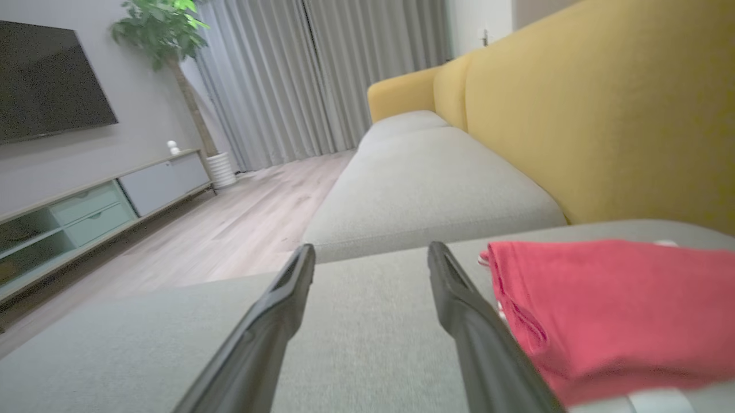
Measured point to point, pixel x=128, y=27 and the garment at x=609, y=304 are 3.74m apart.
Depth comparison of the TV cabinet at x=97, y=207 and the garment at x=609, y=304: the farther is the TV cabinet.
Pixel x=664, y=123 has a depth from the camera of 0.39m.
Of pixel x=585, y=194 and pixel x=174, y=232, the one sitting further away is pixel x=174, y=232.
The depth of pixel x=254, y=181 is 3.16m.
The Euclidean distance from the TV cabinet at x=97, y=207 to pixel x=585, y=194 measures 2.53m.
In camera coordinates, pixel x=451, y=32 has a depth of 2.91m.
